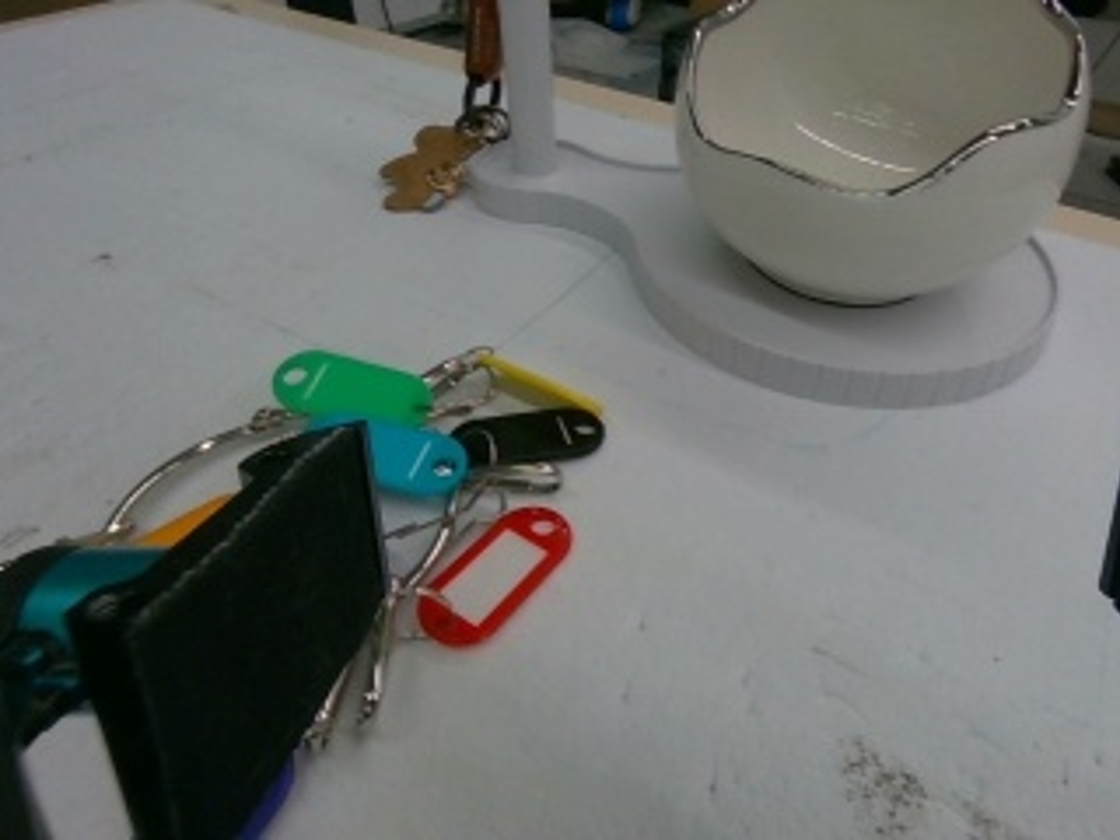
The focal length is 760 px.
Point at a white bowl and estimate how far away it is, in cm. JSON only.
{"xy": [887, 113], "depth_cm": 29.5}
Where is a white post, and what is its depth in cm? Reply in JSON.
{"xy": [519, 61], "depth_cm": 31.0}
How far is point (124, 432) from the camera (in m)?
0.227
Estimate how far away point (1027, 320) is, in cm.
27.4
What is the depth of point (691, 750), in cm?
16.6
